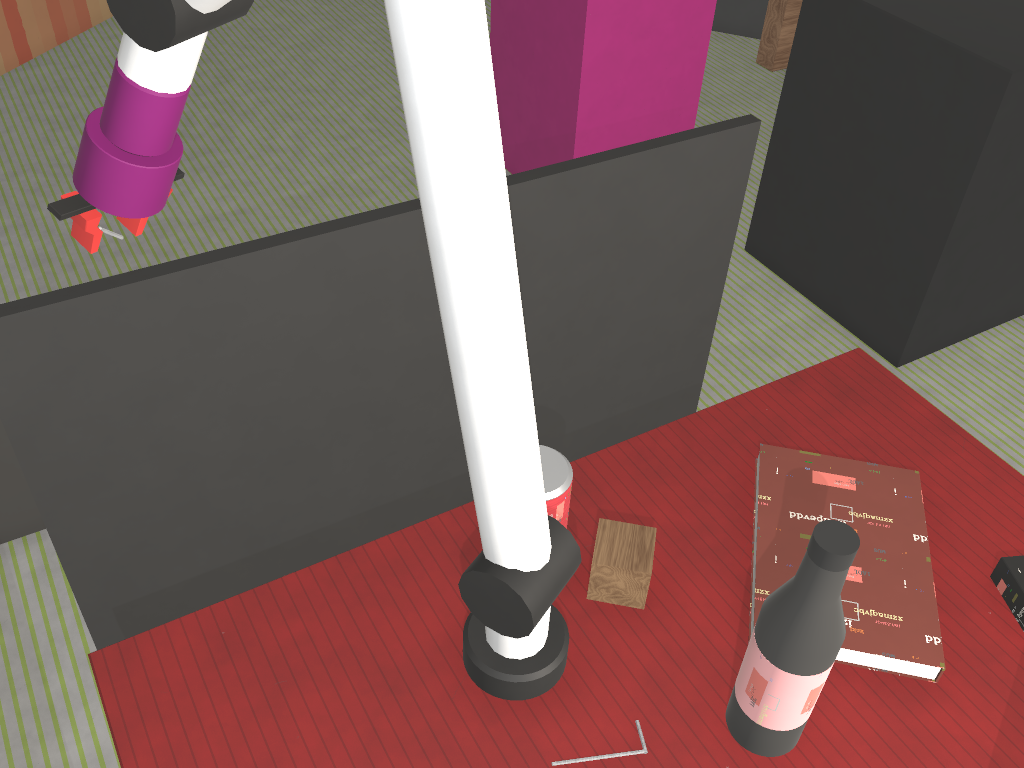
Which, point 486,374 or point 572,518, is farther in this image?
point 572,518

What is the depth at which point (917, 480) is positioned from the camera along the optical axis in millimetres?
976

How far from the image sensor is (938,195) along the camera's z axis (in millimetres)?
2153

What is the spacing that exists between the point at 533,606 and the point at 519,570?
0.091 feet

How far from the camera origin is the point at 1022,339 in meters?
2.527

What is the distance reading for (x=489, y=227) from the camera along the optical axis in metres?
0.561

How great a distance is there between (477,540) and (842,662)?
33.8cm

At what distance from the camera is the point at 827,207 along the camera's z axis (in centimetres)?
245.2

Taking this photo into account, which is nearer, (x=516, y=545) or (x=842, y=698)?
(x=516, y=545)

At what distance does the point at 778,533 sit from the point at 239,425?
0.578 metres

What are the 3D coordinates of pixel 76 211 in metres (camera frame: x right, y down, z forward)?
(-0.327, -0.130, 0.741)

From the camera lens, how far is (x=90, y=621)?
45.01 inches

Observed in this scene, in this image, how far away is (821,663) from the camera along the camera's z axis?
690 millimetres

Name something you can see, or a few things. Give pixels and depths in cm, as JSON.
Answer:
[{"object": "bottle", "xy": [793, 646], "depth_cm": 68.3}, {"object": "hex key", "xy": [609, 755], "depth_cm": 76.7}]

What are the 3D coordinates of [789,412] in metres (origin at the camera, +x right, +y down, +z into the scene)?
(0.303, 0.031, 1.077)

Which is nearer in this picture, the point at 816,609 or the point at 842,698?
the point at 816,609

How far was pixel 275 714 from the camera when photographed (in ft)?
2.573

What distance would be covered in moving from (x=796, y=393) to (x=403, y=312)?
17.65 inches
